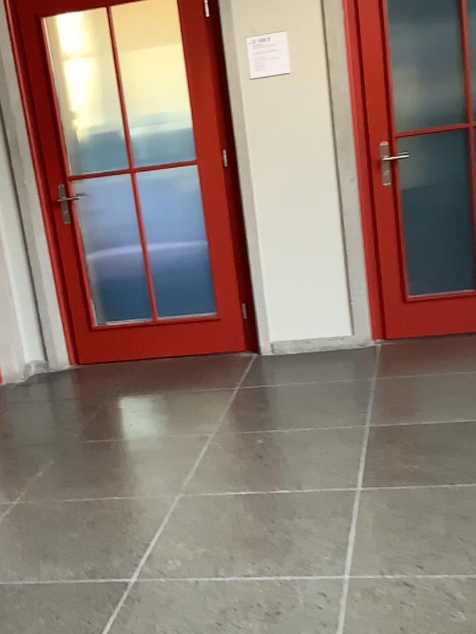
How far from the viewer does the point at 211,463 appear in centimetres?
423

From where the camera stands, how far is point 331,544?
3.36 meters

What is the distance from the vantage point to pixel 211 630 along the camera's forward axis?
2.90 m

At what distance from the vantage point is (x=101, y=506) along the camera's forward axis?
390 cm

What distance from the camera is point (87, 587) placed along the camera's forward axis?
325 cm

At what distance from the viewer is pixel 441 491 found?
367cm
